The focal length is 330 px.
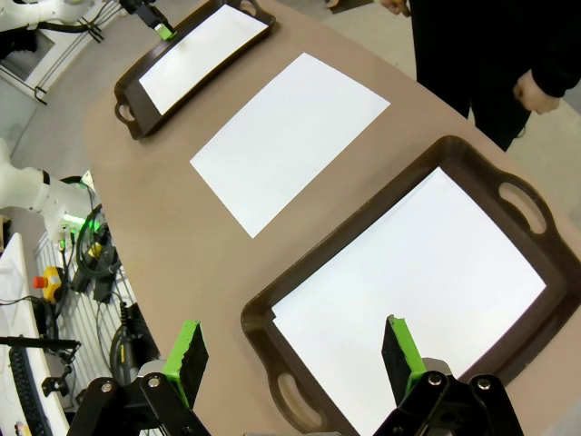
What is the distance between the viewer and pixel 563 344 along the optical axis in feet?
0.96

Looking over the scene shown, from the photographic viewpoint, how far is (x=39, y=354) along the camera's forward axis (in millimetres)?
702

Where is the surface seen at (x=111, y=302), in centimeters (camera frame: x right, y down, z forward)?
(-45.8, 18.6, 71.8)

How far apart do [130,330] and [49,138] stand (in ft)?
9.90

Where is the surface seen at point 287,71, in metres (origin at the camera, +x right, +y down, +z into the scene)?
(-0.014, -0.285, 0.555)

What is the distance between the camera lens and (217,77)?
61.5cm

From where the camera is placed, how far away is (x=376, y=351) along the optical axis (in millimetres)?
377

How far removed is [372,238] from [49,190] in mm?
812

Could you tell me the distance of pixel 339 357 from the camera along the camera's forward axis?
389mm

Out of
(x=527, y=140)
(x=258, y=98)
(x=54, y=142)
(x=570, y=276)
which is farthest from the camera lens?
(x=54, y=142)

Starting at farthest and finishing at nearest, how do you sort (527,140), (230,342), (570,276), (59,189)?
(527,140) > (59,189) > (230,342) > (570,276)

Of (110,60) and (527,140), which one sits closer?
(527,140)

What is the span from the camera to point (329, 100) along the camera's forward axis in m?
0.51

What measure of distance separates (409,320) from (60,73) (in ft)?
14.66

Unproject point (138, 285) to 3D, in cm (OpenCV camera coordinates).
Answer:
(-27.9, 10.4, 53.5)

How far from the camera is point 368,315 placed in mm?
393

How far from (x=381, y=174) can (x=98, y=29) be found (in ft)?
13.41

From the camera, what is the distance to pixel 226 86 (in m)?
0.60

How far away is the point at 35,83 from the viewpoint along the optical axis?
9.322ft

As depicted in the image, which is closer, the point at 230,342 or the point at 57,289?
the point at 230,342

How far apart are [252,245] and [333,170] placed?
161mm

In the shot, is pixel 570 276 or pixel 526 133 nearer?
pixel 570 276

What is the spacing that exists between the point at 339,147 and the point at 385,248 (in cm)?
16.8
